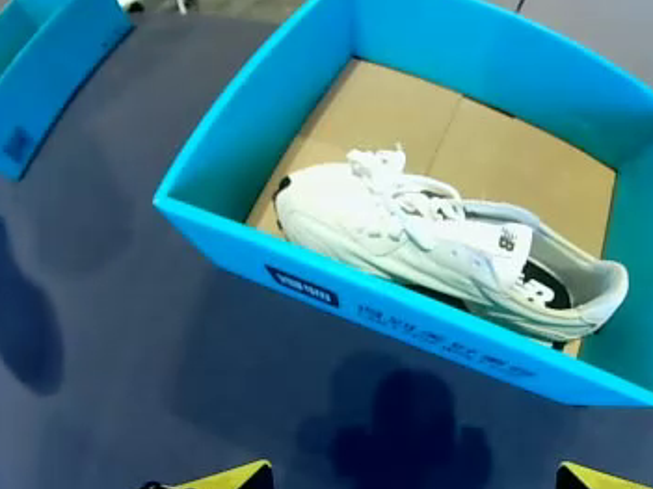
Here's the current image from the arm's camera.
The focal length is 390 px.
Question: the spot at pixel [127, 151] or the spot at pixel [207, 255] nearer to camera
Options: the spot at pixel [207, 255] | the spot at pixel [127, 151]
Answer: the spot at pixel [207, 255]

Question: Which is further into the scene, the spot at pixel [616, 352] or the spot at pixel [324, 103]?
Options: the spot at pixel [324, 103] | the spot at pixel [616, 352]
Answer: the spot at pixel [324, 103]

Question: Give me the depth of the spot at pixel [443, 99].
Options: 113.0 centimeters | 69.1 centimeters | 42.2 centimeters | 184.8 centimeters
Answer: 42.2 centimeters

